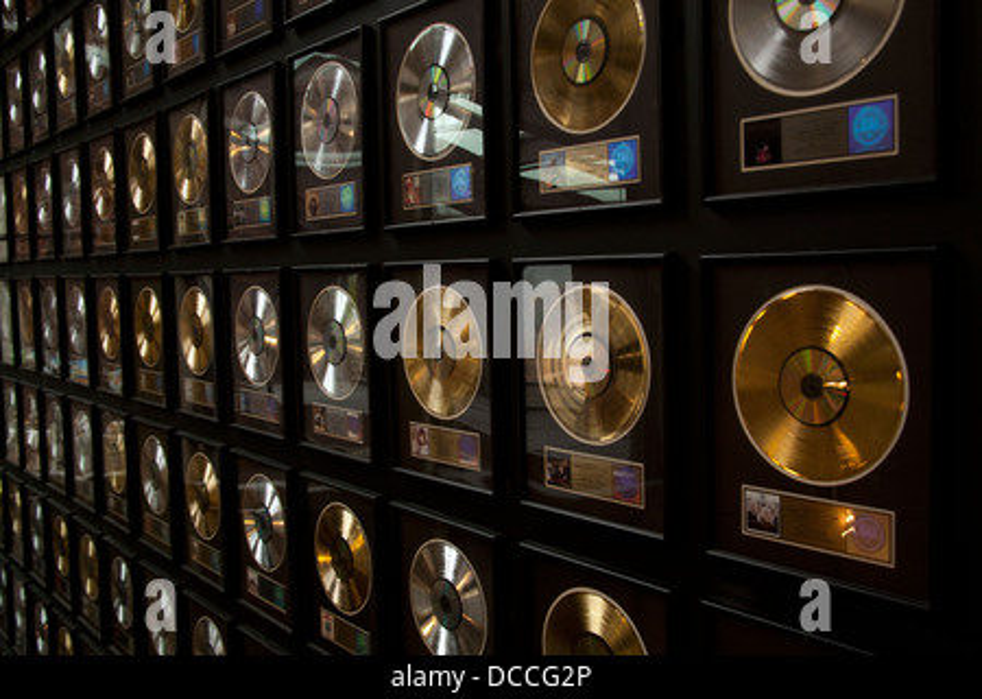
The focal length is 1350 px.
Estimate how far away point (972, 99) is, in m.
1.932
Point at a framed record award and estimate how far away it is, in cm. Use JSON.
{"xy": [823, 413], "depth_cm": 211.7}
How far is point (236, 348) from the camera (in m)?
3.577
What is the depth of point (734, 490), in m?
2.250
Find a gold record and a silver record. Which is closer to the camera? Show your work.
Gold record: at (821, 385), depth: about 211.7 cm
Silver record: at (435, 90), depth: about 275.4 cm
Compare the depths: 211.7 < 275.4
Closer: gold record
